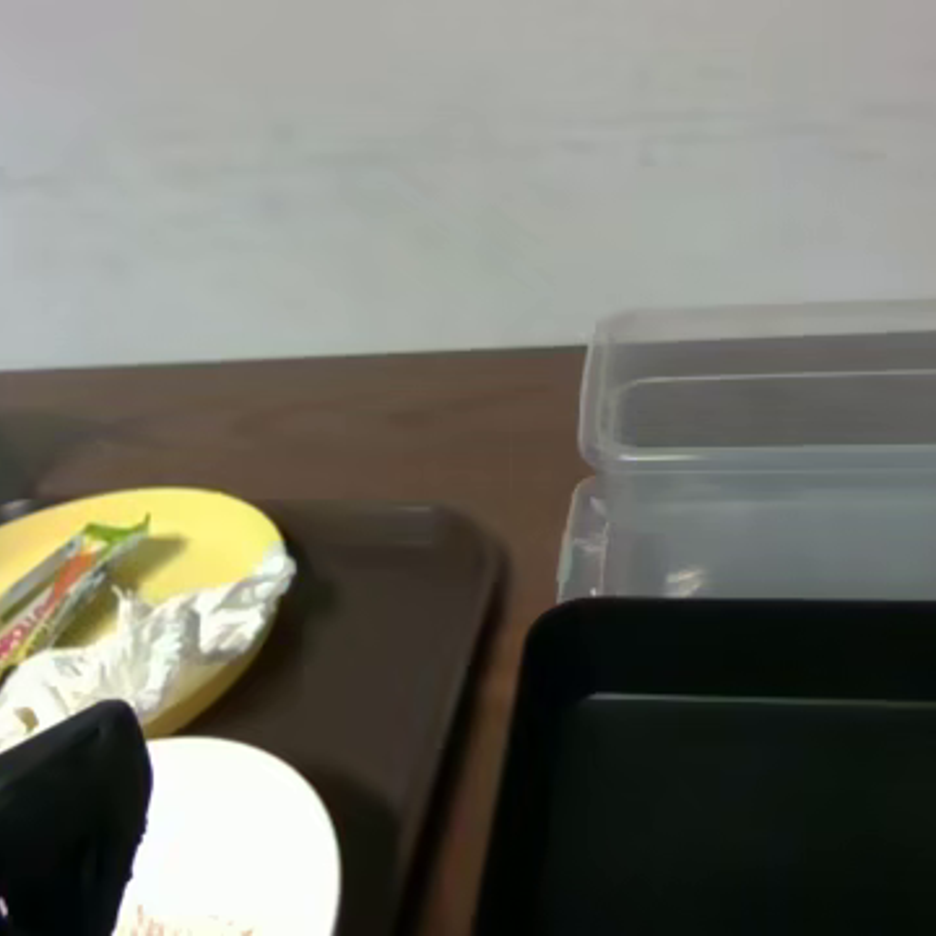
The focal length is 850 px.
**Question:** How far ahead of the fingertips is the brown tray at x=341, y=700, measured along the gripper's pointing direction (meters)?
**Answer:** around 0.190 meters

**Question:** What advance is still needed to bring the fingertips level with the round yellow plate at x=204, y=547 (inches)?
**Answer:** around 11.0 inches

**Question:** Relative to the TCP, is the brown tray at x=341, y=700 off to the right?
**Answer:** no

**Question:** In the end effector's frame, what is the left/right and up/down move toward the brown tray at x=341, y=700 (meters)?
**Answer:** left by 0.081 meters and down by 0.150 meters

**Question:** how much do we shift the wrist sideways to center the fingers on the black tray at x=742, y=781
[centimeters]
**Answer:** right by 6.6 centimeters

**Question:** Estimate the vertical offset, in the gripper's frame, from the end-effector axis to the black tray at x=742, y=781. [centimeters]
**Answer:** down by 14.6 centimeters

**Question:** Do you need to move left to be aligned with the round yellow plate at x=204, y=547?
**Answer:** yes

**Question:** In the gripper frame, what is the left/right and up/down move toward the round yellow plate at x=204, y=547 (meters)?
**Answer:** left by 0.167 meters and down by 0.134 meters

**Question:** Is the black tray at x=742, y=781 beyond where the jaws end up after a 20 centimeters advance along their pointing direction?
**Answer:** no

